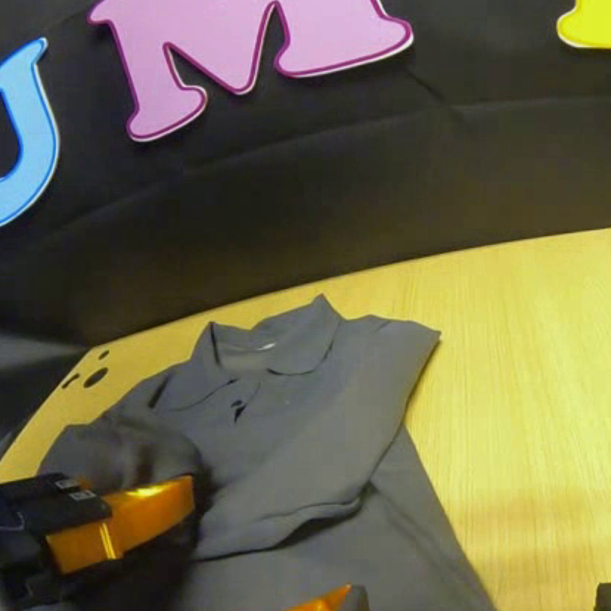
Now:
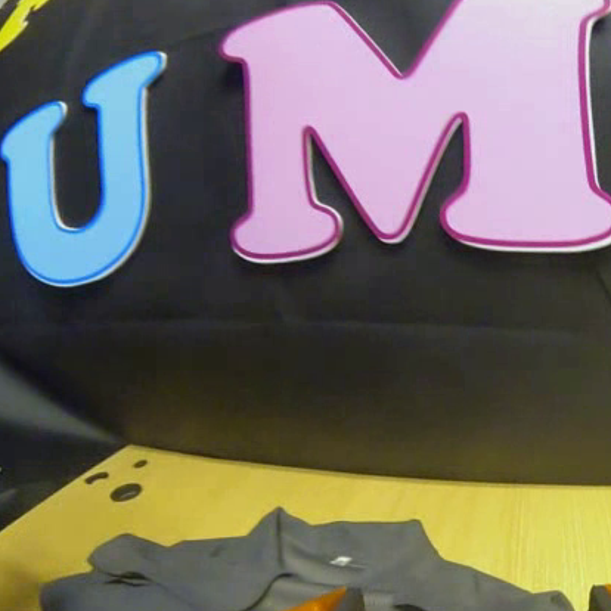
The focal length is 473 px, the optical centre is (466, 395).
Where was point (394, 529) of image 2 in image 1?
[307, 309]
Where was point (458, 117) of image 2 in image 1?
[272, 3]
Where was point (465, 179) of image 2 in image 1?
[287, 38]
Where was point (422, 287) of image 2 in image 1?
[276, 115]
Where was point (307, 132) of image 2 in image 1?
[166, 46]
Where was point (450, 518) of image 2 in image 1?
[353, 297]
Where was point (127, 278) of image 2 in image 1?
[51, 195]
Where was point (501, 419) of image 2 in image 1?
[371, 205]
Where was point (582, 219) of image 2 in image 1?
[381, 37]
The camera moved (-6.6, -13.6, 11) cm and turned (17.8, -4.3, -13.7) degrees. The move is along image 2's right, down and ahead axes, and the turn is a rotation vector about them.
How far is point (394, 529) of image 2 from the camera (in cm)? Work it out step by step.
Match in image 1: (307, 309)
Lens distortion: too large to triangulate
Depth ~ 46.5 cm
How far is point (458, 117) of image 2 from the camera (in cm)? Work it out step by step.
Match in image 1: (272, 3)
Lens distortion: too large to triangulate
Depth ~ 31.6 cm
